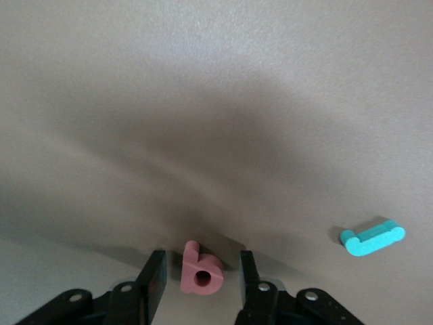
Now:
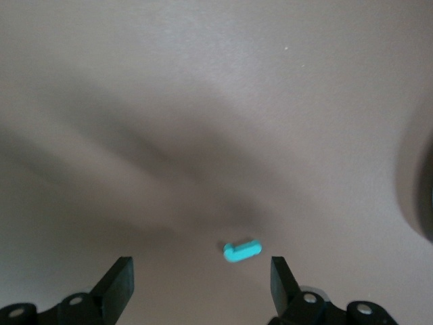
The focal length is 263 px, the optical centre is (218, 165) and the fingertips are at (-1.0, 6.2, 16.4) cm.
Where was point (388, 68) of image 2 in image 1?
out of view
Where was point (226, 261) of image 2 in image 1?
[352, 254]
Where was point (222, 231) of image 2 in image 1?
[334, 211]
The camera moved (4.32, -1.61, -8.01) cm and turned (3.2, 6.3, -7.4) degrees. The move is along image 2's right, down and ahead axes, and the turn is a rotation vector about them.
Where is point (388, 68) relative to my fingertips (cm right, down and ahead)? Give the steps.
Same point in image 1: out of view, so can't triangulate
Depth ≈ 20.4 cm
Right of the camera ≈ 13.4 cm
Down from the camera ≈ -7.6 cm
From the fingertips = (right, down, depth) - fingertips = (13.4, -7.6, 20.4) - (-1.0, 6.2, 16.4) = (14.4, -13.8, 4.0) cm
Between the fingers? no
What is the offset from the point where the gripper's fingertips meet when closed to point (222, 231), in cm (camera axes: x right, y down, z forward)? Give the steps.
Same point in image 1: (334, 211)
Lens distortion: small
Without the rotation = (334, 211) rotated by (-3.2, -6.3, 7.4) degrees = (295, 237)
Shift in x = 295 - 222 = 73 px
Pixels from centre = 295 - 218 = 77 px
Depth = (focal length * move right - pixels from centre * move ahead) / shift = (263 * 4.32 - 77 * (-8.01)) / 73 = (1136.16 - (-616.77)) / 73 = 1752.93 / 73 = 24.0 cm
Right of the camera = (x - centre x) * depth / focal length = (222 - 218) * 24.0 / 263 = 0.4 cm
Down from the camera = (y - centre y) * depth / focal length = (231 - 165) * 24.0 / 263 = 6.0 cm
From the fingertips = (right, down, depth) - fingertips = (0.4, 6.0, 24.0) - (-1.0, 6.2, 16.4) = (1.4, -0.2, 7.6) cm
Between the fingers? no
